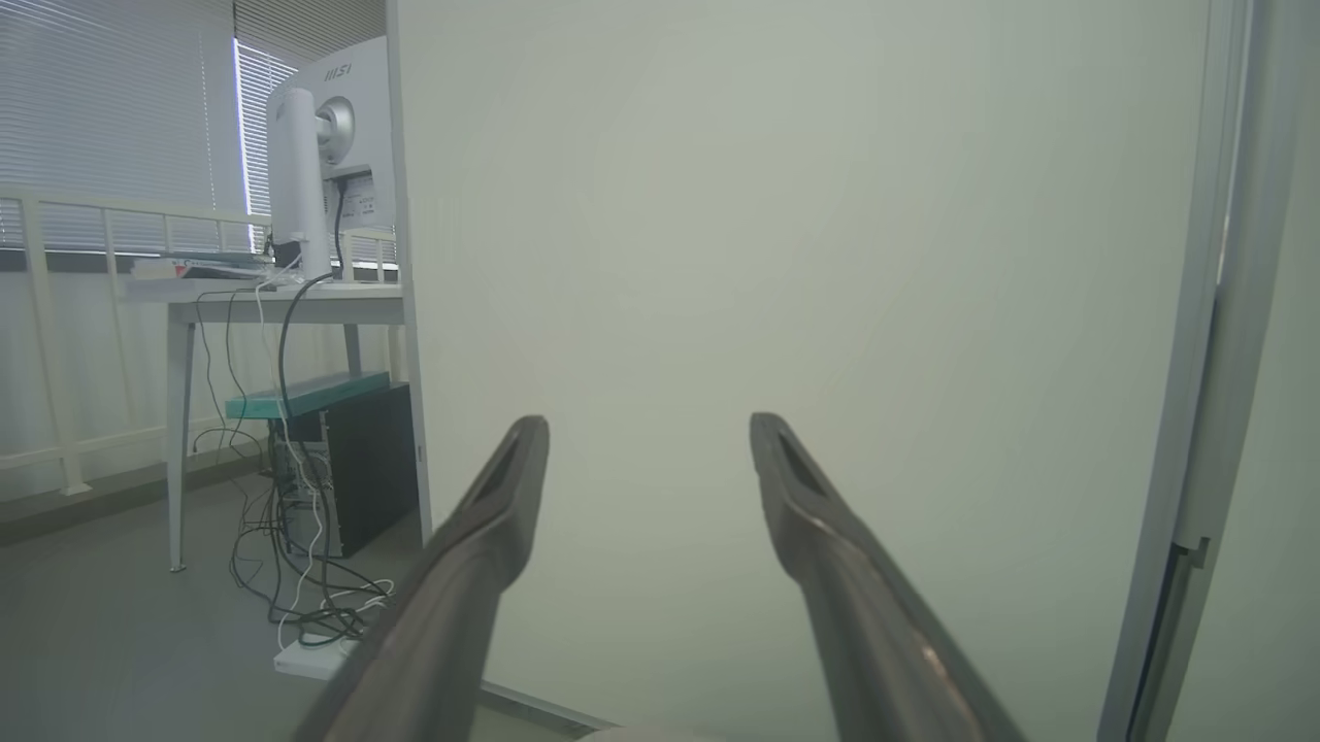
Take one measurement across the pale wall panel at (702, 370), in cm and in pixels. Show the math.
Physical span ~ 95.8 cm
Opposite edges: (422, 370), (1165, 370)
Span in pixels = 1165 - 422 = 743 px
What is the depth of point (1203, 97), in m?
0.438
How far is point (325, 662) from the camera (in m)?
1.011
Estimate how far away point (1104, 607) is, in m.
0.530
